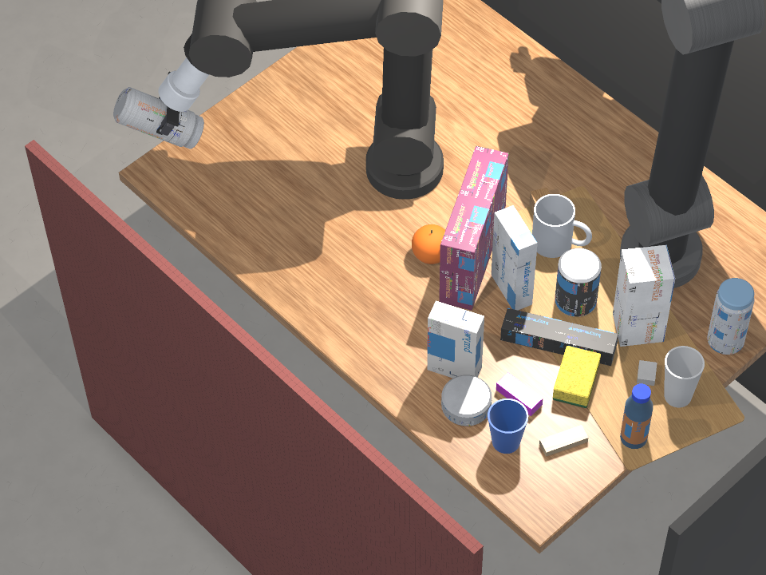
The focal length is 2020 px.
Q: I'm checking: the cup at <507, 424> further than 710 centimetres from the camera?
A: no
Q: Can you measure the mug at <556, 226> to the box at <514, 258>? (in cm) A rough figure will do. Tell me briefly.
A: Around 14 centimetres, point to point.
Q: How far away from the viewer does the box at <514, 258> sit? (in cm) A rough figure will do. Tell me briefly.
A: I'd estimate 343 centimetres.
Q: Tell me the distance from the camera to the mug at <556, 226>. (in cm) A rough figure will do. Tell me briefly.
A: The camera is 353 centimetres from the mug at <556, 226>.
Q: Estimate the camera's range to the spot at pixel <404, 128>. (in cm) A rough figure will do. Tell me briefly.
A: Maybe 357 centimetres.
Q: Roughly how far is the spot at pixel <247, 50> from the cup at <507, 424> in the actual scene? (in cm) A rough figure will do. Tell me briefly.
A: They're about 77 centimetres apart.
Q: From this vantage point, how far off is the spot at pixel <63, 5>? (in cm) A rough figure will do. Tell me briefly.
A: It's about 492 centimetres away.
